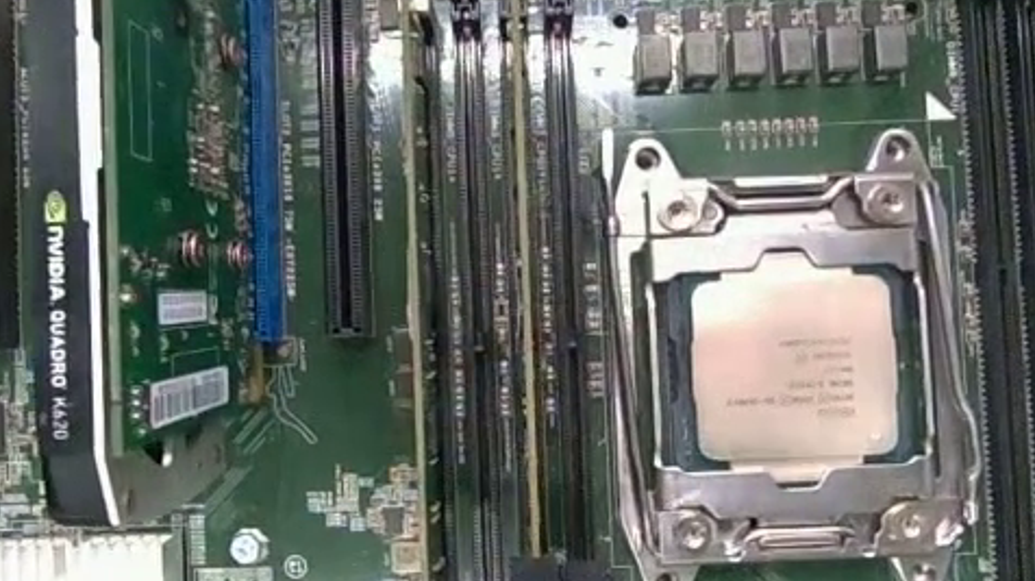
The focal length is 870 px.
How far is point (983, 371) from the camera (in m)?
0.190
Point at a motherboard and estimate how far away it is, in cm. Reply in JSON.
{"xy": [559, 190], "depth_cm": 19.3}
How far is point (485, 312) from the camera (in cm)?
19.2
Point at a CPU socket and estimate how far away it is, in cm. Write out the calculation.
Location: (792, 416)
Edges: (784, 176), (799, 557)
Size in the image = sqrt((799 - 784)^2 + (557 - 176)^2) = 381 px
True size ≈ 8.2 cm
Depth = focal length * true size / size in the image = 870 * 8.2 / 381 = 18.7 cm
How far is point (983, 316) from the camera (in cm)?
19.1
